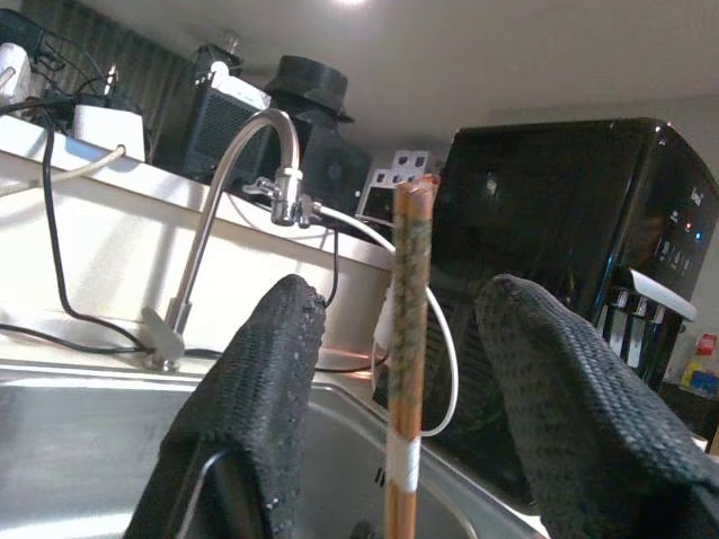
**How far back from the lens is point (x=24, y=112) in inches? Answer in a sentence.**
Seen from the camera, point (x=24, y=112) lies at a depth of 19.1 inches.

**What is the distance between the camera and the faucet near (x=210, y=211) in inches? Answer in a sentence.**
The depth of the faucet near (x=210, y=211) is 22.0 inches.

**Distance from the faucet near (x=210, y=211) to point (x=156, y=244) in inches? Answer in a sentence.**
The actual distance between point (x=156, y=244) and the faucet near (x=210, y=211) is close to 3.9 inches.

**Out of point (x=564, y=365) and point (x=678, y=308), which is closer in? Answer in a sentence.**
Weighing point (x=564, y=365) against point (x=678, y=308) for camera distance, the nearer is point (x=564, y=365).

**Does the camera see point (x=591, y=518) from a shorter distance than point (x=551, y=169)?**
yes

